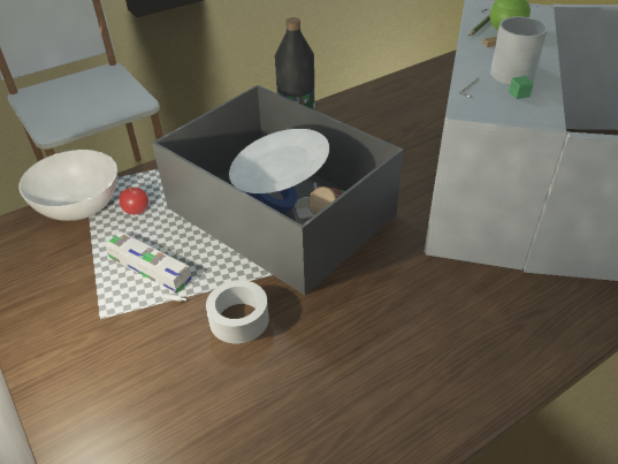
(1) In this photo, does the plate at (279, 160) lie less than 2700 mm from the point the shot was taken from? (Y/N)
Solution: Y
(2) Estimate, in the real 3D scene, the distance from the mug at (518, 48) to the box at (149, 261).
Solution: 766 mm
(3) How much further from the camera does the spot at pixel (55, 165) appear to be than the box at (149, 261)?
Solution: 203 mm
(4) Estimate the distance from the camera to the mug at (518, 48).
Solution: 1022 mm
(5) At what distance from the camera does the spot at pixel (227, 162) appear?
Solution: 1403 mm
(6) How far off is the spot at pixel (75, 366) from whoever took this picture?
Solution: 1021 mm
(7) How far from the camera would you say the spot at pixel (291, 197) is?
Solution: 1251 mm
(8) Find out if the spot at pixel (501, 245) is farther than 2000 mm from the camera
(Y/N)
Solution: N
